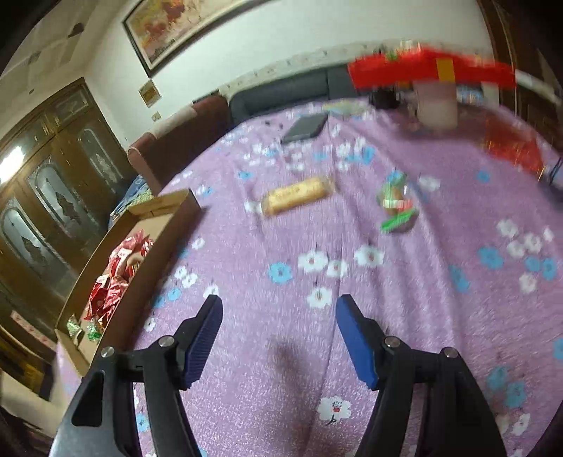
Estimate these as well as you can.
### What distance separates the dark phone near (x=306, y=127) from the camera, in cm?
40.4 cm.

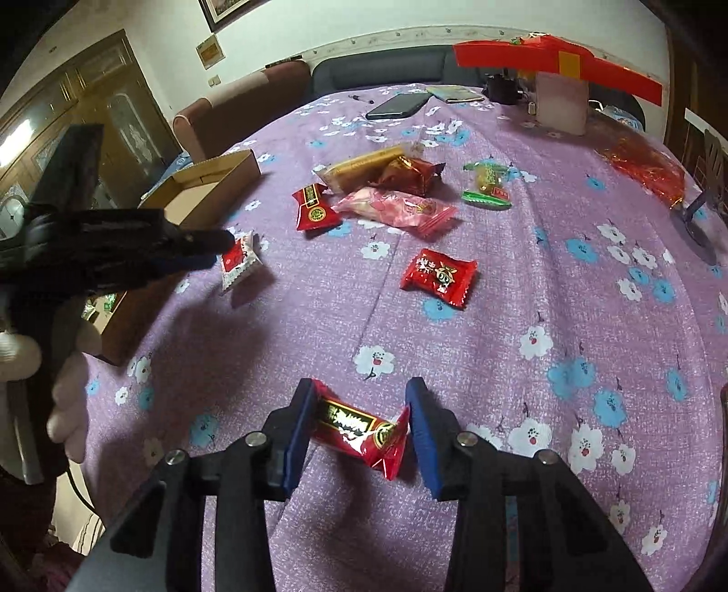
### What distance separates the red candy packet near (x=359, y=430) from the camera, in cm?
10.8 cm.

